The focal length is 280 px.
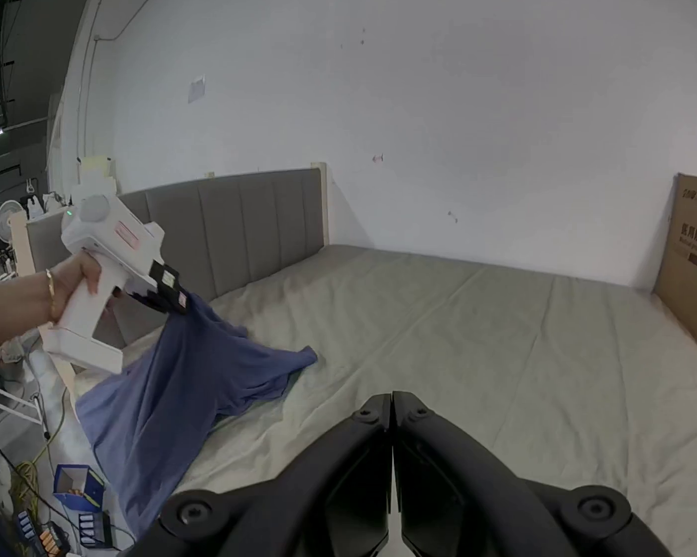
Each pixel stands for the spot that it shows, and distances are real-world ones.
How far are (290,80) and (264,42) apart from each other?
1.198 feet

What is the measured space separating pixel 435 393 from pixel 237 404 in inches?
13.04

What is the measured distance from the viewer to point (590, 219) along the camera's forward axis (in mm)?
762

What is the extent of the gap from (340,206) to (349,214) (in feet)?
0.19

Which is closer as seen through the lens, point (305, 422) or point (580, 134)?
point (305, 422)

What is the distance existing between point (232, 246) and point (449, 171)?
2.718 ft

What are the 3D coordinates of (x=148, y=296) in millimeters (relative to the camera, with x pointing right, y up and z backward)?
(-287, -26, -343)

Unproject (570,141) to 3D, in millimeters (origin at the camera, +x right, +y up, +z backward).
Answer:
(766, 497, -709)

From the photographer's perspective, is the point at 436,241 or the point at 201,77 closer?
the point at 436,241

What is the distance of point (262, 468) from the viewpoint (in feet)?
1.06

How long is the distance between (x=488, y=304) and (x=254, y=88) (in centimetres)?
157.8

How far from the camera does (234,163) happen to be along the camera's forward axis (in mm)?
1560

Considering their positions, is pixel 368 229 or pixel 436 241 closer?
pixel 436 241

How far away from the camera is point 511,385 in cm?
42.3

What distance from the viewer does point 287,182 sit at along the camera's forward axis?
103.0 centimetres

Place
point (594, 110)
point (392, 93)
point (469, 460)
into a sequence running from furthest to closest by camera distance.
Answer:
point (392, 93), point (594, 110), point (469, 460)

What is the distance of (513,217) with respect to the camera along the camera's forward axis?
3.026 feet

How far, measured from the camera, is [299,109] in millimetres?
1219

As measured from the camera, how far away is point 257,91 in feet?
4.29

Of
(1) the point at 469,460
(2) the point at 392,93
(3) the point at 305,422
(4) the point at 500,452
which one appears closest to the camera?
(1) the point at 469,460

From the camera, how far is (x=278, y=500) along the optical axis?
0.166 feet

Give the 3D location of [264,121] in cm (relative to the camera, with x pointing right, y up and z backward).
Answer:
(-48.3, 83.3, -134.6)

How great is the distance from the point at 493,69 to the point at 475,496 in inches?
46.54
